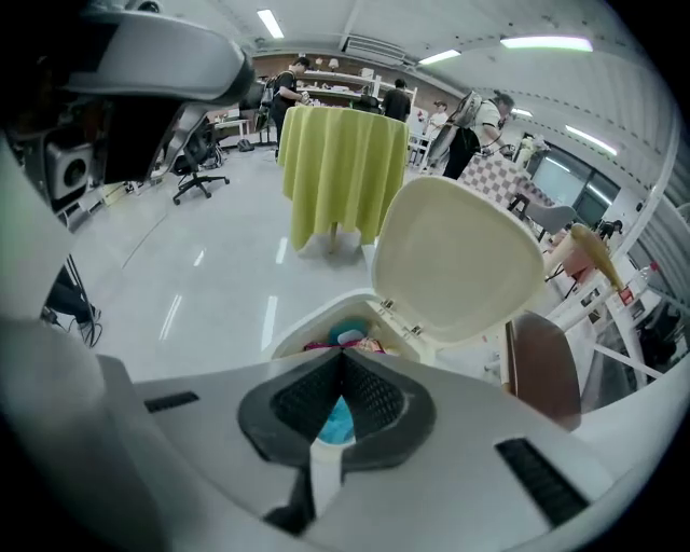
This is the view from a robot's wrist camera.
**Question:** Quick sanity check: pixel 304,295 more than 500mm out from the camera?
Options: Yes | No
**Answer:** Yes

**Question:** Which is nearer to us in this shot, pixel 198,223 or the yellow-green cloth at 339,174?
Options: the yellow-green cloth at 339,174 | pixel 198,223
**Answer:** the yellow-green cloth at 339,174

**Question:** i need the depth for pixel 233,196
Options: 1397mm | 696mm | 2800mm | 5615mm
**Answer:** 1397mm

**Question:** Could you estimate how much farther pixel 413,162 is from the camera than pixel 230,195?
Options: 1329mm | 2088mm
**Answer:** 2088mm

**Question:** What's the range from the camera to pixel 287,139?
Options: 313mm | 624mm | 157mm | 1243mm
**Answer:** 624mm

**Question:** Tell me how far into the scene pixel 254,273 sits, measured from the camera.
Options: 399mm | 1699mm | 824mm
**Answer:** 824mm

**Question:** what is distance between the yellow-green cloth at 339,174 and pixel 233,196
Options: 1386mm | 2606mm | 737mm
**Answer:** 1386mm

